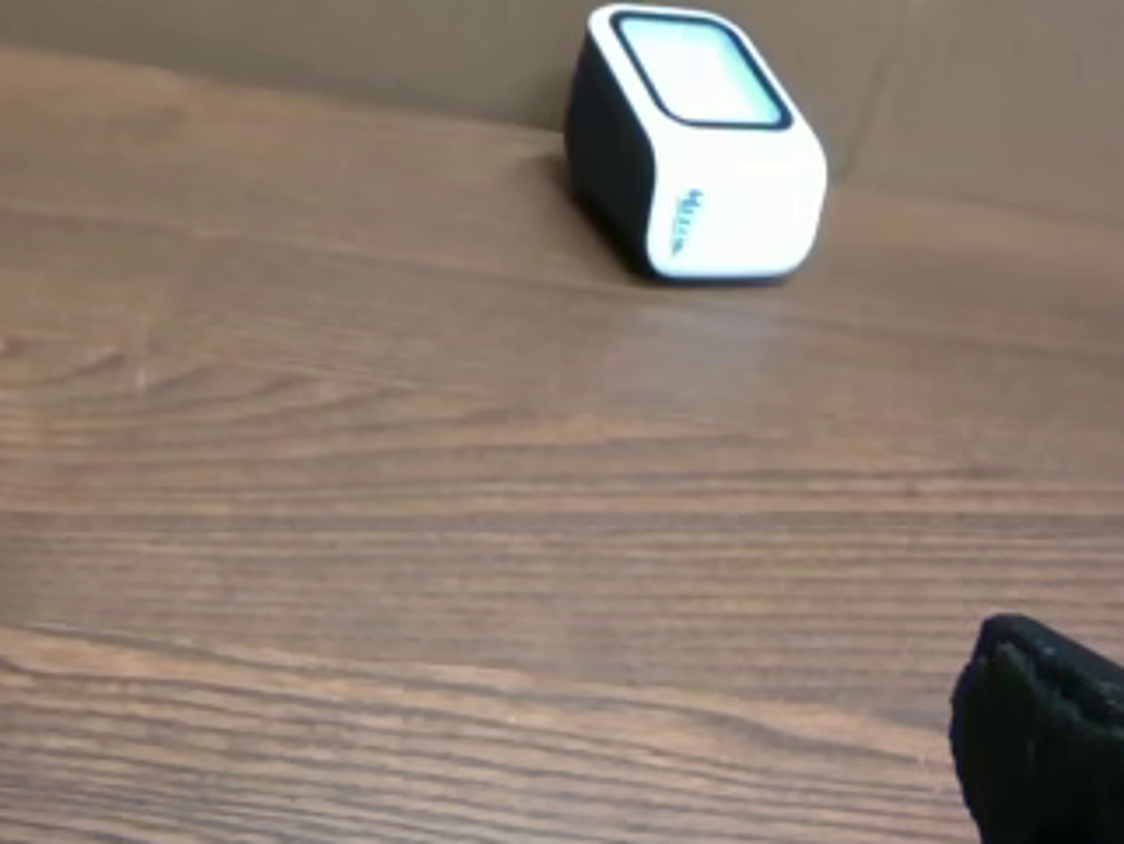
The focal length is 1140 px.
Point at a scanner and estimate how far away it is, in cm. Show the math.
Pixel: (695, 145)
Edges: (565, 143), (817, 143)
Size in the image = 817 - 565 = 252 px
Actual size ≈ 11.7 cm
Depth = focal length · actual size / size in the image = 1140 · 11.7 / 252 = 52.9 cm
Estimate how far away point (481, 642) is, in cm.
31.4
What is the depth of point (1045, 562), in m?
0.39
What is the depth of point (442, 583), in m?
0.33
